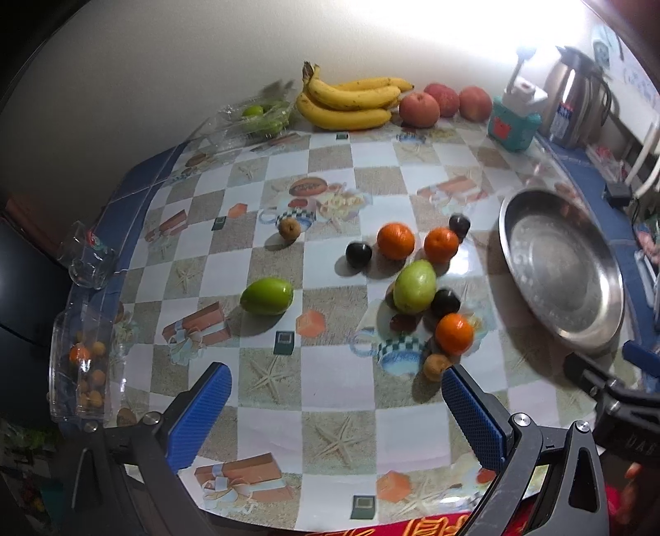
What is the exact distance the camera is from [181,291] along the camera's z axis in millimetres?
283

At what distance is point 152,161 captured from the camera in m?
0.48

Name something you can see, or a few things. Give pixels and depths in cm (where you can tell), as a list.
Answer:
- plate (536, 296)
- steel flask (576, 105)
- teal appliance (513, 123): 27.5 cm

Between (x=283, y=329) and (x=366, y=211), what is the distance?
168 millimetres

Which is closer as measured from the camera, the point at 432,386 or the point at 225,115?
the point at 432,386

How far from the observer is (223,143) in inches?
16.55

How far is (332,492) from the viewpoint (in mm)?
171

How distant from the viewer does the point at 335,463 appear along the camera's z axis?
18.5 centimetres

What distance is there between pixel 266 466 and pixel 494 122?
599mm

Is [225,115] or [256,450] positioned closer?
[256,450]

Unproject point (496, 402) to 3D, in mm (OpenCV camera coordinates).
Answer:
(59, 41, 72)

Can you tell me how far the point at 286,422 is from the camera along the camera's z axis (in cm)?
20.7

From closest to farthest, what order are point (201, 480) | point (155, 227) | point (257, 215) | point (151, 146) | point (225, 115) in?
point (201, 480)
point (257, 215)
point (155, 227)
point (225, 115)
point (151, 146)

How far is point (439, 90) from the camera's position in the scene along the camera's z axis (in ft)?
1.10

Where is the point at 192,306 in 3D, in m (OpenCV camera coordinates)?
(-0.171, 0.019, 0.272)

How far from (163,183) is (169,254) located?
8.22 inches

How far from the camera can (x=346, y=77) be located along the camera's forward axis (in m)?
0.38

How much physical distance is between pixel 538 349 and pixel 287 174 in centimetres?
39.4
